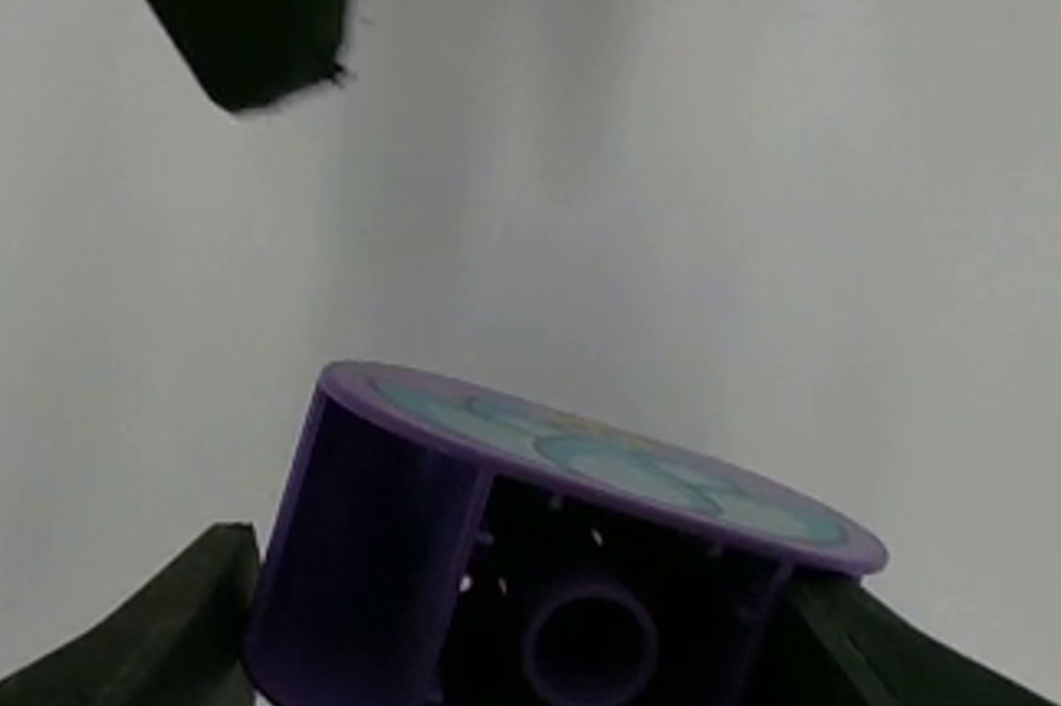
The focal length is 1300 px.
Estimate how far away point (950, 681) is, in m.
0.10
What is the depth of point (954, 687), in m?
0.10
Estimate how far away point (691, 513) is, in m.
0.12
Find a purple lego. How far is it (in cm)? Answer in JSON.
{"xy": [520, 595], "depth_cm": 12.2}
